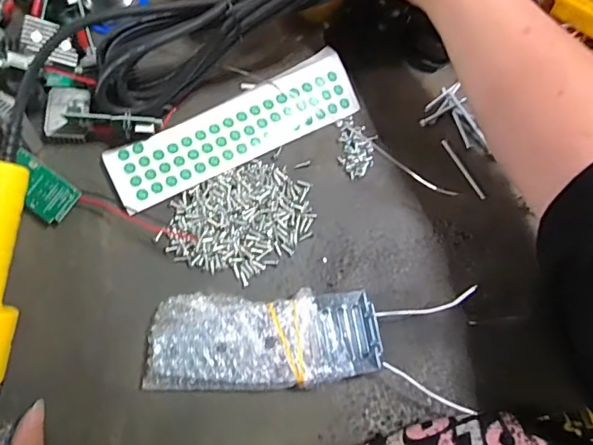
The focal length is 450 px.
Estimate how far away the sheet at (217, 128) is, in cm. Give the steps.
Edge pixels: (112, 187), (348, 77)
Physical span ≈ 22.2 cm
Apparent span = √((348 - 112)² + (187 - 77)²) = 260 px
Depth = focal length · physical span / apparent span = 450 · 22.2 / 260 = 38.4 cm
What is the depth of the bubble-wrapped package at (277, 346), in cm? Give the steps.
Edge pixels: (147, 346), (381, 337)
Physical span ≈ 17.2 cm
Apparent span = √((381 - 147)² + (346 - 337)²) = 234 px
Depth = focal length · physical span / apparent span = 450 · 17.2 / 234 = 33.1 cm
